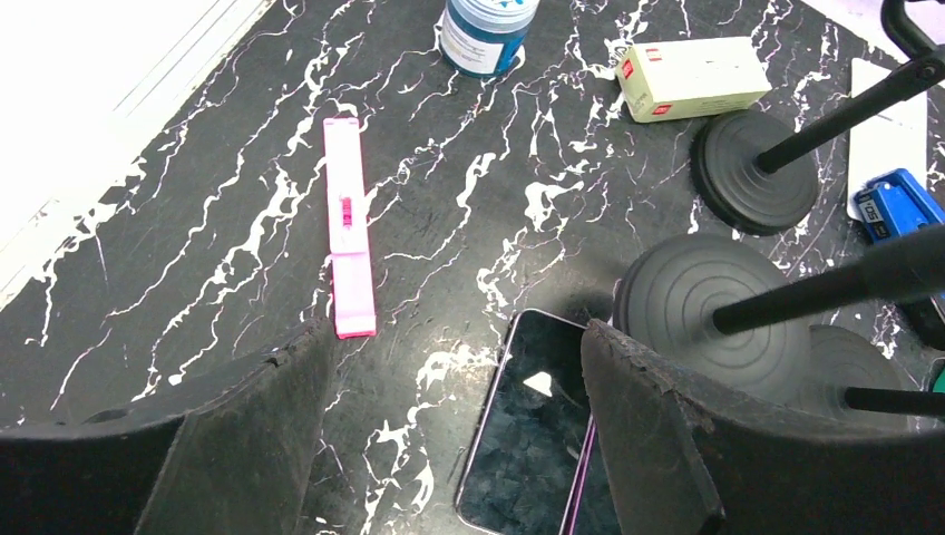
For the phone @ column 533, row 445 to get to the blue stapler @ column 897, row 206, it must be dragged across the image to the right.
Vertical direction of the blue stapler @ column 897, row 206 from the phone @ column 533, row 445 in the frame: up
